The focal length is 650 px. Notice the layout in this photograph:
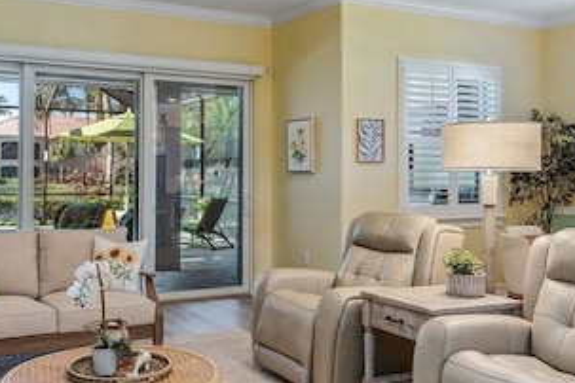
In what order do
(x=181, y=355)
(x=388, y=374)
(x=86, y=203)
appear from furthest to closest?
(x=86, y=203), (x=388, y=374), (x=181, y=355)

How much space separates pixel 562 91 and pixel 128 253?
19.2ft

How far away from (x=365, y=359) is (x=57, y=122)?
3.78 m

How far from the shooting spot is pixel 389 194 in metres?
6.36

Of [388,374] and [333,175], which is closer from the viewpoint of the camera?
[388,374]

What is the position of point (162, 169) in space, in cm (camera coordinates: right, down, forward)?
(-126, -22, 646)

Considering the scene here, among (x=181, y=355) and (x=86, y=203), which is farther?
(x=86, y=203)

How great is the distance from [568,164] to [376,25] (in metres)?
2.50

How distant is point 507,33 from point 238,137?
3039 mm

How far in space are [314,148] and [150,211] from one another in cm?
170

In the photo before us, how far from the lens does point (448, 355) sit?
9.29 ft

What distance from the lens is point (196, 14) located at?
6510 mm

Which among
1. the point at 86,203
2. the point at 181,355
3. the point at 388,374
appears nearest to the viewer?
the point at 181,355

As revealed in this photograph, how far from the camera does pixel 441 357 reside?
2.84 metres

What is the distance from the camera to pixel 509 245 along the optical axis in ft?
17.3

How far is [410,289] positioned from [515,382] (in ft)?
3.65

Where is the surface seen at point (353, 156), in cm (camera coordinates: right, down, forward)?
(60, -32, 610)

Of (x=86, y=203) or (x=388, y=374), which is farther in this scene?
(x=86, y=203)

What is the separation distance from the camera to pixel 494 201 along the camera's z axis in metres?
3.78

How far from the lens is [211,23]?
6651 millimetres

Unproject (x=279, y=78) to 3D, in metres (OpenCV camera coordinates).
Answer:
(-0.09, -1.19, 6.91)

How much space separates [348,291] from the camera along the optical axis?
3731 mm

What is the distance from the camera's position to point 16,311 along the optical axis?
148 inches
